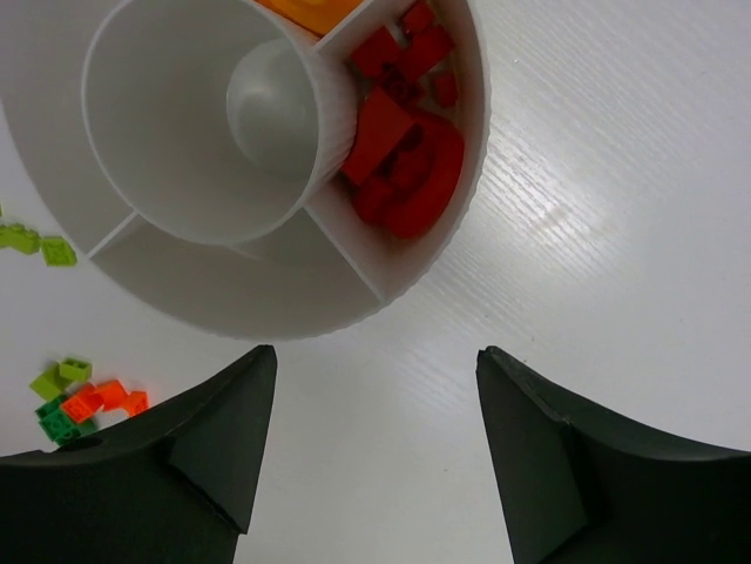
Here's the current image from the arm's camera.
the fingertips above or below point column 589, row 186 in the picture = below
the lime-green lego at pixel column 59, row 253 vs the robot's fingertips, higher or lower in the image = higher
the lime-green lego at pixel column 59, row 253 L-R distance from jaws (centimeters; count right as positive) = -18.0
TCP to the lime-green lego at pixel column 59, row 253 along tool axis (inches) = 4.1
